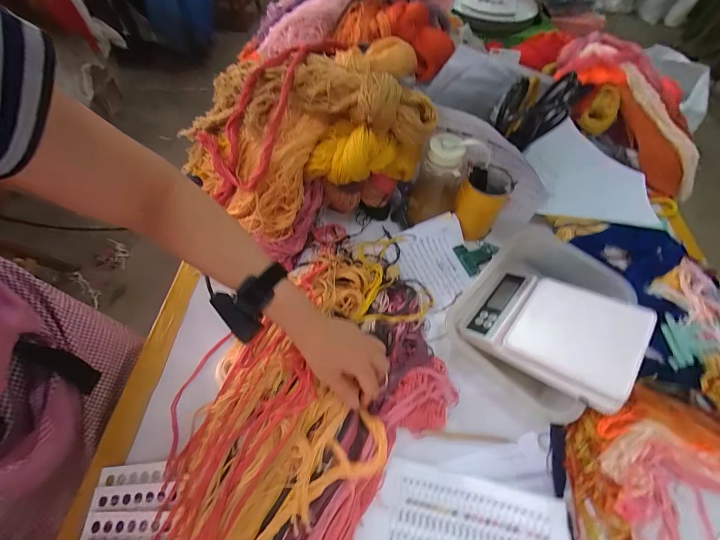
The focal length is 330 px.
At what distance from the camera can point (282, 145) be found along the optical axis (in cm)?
52.9

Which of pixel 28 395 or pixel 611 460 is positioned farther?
pixel 611 460

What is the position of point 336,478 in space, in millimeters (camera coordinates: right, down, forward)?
(-28, 249, 394)

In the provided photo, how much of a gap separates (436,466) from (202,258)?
39.3cm

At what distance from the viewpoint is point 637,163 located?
2.401 ft

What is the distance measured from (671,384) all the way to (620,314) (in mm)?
161

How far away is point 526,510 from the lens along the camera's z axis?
0.40 metres

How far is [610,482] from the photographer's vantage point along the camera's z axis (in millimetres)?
421

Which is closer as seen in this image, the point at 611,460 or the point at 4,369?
the point at 4,369

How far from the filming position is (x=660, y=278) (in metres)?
0.56

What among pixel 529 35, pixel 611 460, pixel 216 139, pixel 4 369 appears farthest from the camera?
pixel 529 35

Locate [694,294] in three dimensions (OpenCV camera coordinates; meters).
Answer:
(0.562, 0.041, 0.553)

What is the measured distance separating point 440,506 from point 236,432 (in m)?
0.27

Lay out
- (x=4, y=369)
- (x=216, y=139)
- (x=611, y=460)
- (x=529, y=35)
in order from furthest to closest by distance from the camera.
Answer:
(x=529, y=35), (x=216, y=139), (x=611, y=460), (x=4, y=369)

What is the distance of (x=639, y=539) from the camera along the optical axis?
401 mm

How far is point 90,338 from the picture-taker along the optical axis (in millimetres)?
467

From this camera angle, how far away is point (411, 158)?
1.748 ft

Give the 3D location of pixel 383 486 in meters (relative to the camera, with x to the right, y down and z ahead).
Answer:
(0.030, 0.276, 0.421)

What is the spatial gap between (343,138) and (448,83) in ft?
0.66

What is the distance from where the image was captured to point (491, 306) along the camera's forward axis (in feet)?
1.72

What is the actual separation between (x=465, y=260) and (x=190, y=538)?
1.797ft

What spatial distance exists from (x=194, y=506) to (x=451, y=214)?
22.19 inches

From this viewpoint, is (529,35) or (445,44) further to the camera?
(529,35)
